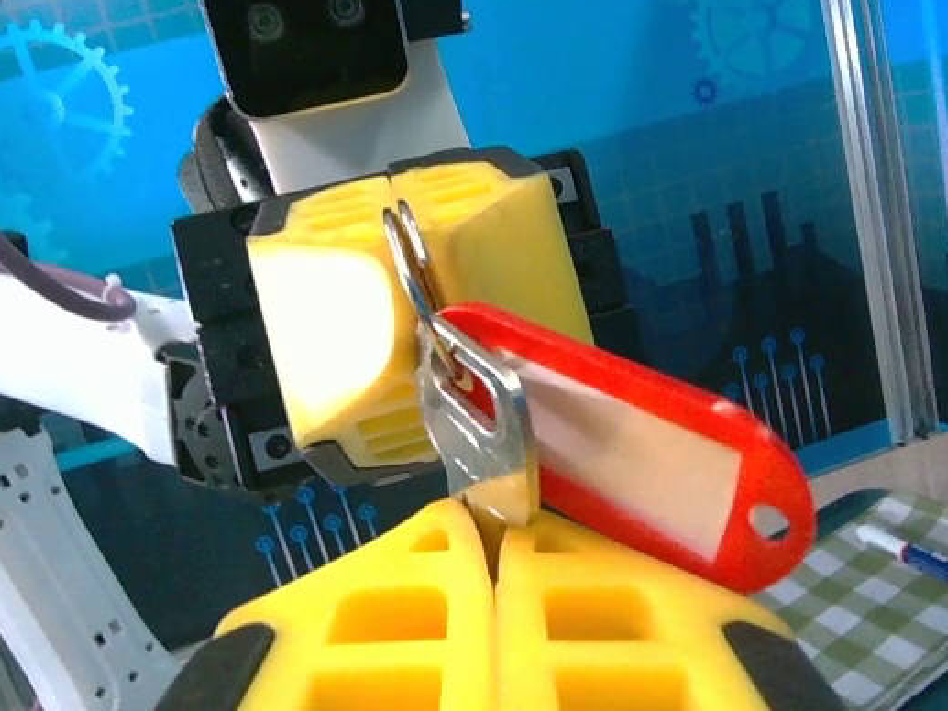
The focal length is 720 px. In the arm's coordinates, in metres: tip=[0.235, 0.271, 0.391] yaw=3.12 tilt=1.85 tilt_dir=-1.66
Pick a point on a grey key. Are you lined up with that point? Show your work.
Grey key: pixel (479, 427)
Where the gripper would land if it went straight down: (495, 545)
Offset right in the image ≈ 0.003 m
Offset up in the image ≈ -0.011 m (measured parallel to the ground, though from here the point appears above the landing spot)
Image right, in the arm's axes = (cos(yaw), sin(yaw)) = (cos(3.12), sin(3.12)) = (-1.000, 0.022)
Image up, in the arm's axes = (-sin(yaw), cos(yaw)) = (-0.022, -1.000)
Move = offset right × image right + offset up × image up = 0.003 × (-1.000, 0.022) + (-0.011) × (-0.022, -1.000) = (-0.003, 0.011) m
Target = tip + move = (0.235, 0.271) + (-0.003, 0.011) = (0.232, 0.282) m
Length of the move = √((-0.003)² + 0.011²) = 0.011 m
Lined up (within 0.02 m)? 0.011 < 0.02, so yes
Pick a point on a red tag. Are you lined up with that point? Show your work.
Red tag: pixel (666, 455)
Where the gripper would land if it went straight down: (495, 545)
Offset right in the image ≈ 0.021 m
Offset up in the image ≈ -0.019 m (measured parallel to the ground, though from here the point appears above the landing spot)
Image right, in the arm's axes = (cos(yaw), sin(yaw)) = (cos(3.12), sin(3.12)) = (-1.000, 0.022)
Image up, in the arm's axes = (-sin(yaw), cos(yaw)) = (-0.022, -1.000)
Move = offset right × image right + offset up × image up = 0.021 × (-1.000, 0.022) + (-0.019) × (-0.022, -1.000) = (-0.021, 0.019) m
Target = tip + move = (0.235, 0.271) + (-0.021, 0.019) = (0.214, 0.290) m
Length of the move = √((-0.021)² + 0.019²) = 0.028 m
Lined up (within 0.02 m)? 0.028 ≥ 0.02, so no
